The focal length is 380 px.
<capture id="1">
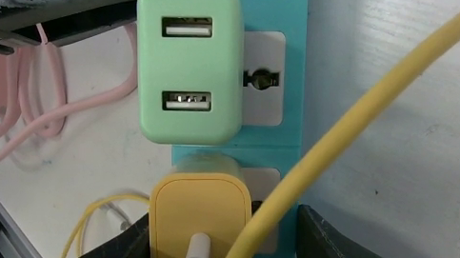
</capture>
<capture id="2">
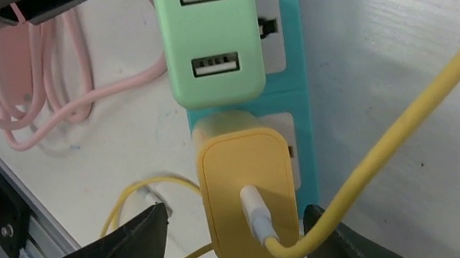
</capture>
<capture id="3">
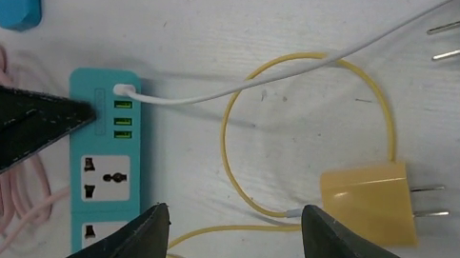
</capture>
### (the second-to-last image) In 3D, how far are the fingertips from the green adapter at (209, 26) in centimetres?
7.6

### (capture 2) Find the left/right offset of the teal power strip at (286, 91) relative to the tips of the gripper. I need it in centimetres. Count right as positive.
1.9

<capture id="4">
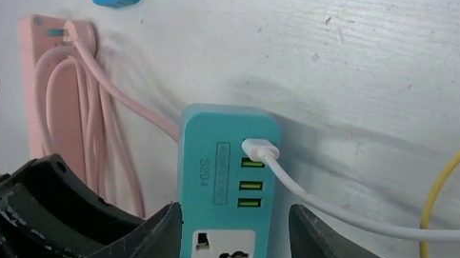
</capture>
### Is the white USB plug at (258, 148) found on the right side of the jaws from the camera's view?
yes

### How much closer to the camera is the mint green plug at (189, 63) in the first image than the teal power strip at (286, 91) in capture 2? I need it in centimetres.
4.1

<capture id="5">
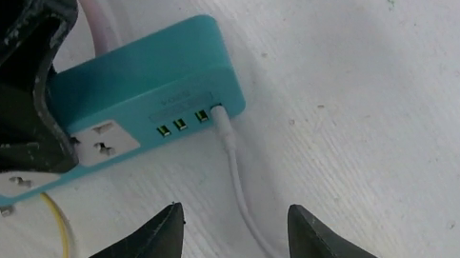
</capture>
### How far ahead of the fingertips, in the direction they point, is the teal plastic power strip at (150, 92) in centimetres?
5.0

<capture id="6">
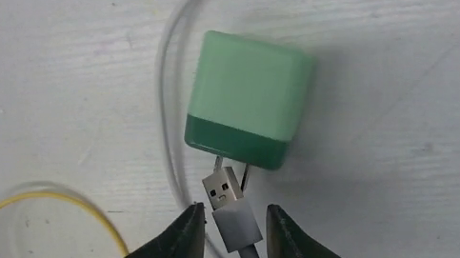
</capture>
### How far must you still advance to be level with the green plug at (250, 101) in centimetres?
2.3

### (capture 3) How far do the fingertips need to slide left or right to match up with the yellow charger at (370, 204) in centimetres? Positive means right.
6.6

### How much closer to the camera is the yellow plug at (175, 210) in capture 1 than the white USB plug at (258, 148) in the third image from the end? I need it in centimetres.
7.1

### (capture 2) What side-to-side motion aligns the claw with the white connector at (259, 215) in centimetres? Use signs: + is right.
0.7

